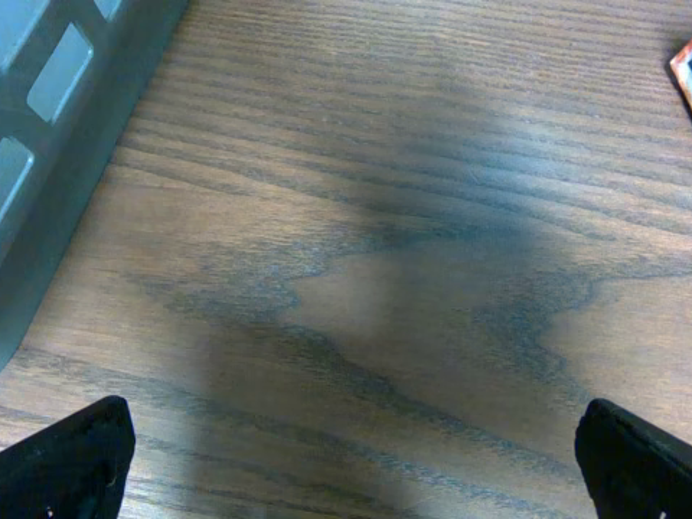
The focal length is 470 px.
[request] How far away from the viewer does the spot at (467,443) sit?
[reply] Relative to the camera, the spot at (467,443) sits at a depth of 14.5 centimetres.
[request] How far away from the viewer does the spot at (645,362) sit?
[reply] Relative to the camera, the spot at (645,362) sits at a depth of 15.0 centimetres.
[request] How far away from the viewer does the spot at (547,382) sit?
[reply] Relative to the camera, the spot at (547,382) sits at a depth of 14.9 centimetres.
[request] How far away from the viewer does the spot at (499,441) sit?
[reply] Relative to the camera, the spot at (499,441) sits at a depth of 14.5 centimetres.
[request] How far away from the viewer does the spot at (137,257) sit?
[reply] Relative to the camera, the spot at (137,257) sits at a depth of 16.2 centimetres.
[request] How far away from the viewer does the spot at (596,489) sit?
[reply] Relative to the camera, the spot at (596,489) sits at a depth of 8.8 centimetres.
